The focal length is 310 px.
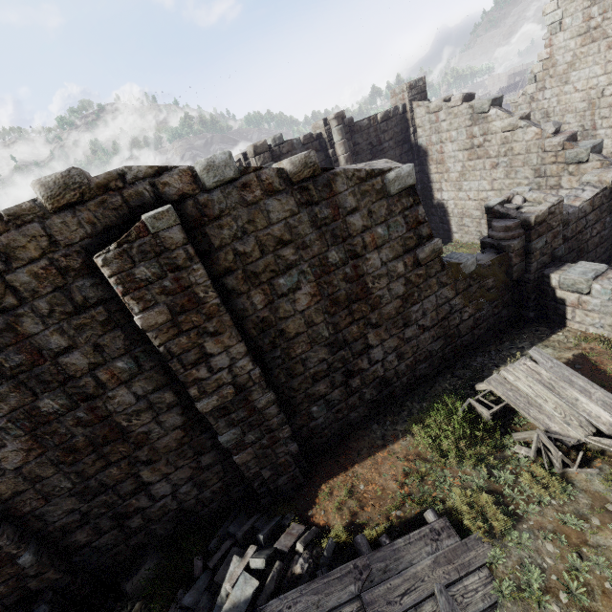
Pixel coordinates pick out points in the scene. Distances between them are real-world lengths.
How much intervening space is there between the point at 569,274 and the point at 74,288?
36.6ft

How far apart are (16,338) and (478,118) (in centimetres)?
1695

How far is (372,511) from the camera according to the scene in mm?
6328

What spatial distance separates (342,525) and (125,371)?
525cm

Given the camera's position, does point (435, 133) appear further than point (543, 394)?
Yes

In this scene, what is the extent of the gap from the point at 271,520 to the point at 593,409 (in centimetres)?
698

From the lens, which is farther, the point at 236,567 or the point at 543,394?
the point at 543,394

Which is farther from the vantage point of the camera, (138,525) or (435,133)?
(435,133)

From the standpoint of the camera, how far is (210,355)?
5.57 m

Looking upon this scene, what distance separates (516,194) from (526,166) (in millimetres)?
4844

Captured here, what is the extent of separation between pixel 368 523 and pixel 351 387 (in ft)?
9.24

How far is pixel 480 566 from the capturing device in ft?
16.2

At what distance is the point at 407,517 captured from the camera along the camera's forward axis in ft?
19.6

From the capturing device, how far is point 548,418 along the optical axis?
627cm

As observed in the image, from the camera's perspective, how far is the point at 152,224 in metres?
4.55

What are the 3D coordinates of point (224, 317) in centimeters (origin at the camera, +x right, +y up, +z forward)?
(-146, -21, 545)

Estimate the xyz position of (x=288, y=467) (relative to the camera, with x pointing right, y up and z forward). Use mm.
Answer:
(-411, -3744, 7109)

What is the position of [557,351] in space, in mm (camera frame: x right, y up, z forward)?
(6780, -1222, 8234)

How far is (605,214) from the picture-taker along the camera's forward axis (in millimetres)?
9961

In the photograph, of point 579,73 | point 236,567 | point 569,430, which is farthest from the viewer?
point 579,73

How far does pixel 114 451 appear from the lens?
5816 mm

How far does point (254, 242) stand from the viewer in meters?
5.67

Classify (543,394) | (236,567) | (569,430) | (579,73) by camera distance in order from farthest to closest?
1. (579,73)
2. (543,394)
3. (569,430)
4. (236,567)
